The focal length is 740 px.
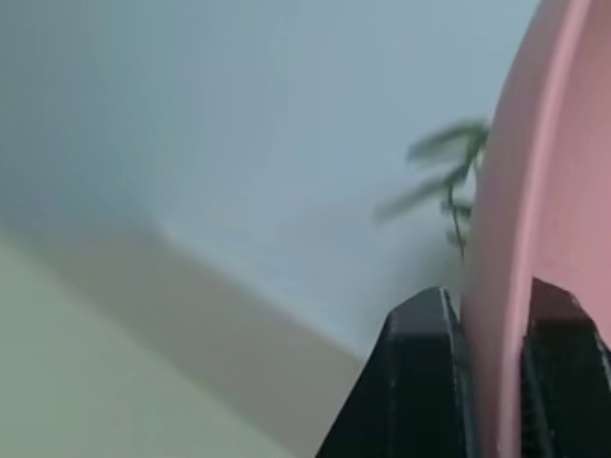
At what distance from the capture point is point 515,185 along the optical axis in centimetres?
7.6

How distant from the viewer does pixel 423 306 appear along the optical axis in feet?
0.264

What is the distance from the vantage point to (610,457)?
0.198ft

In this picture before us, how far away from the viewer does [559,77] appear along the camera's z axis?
0.253ft

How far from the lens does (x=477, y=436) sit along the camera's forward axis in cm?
7.2

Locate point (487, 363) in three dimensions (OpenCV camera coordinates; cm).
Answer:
(1.9, 1.4, 7.3)

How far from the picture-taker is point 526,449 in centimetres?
6.6

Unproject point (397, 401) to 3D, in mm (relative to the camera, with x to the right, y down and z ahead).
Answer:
(9, 16, 67)

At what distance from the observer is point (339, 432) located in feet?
0.218

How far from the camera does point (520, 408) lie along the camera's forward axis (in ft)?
0.227

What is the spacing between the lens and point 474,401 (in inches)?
2.90
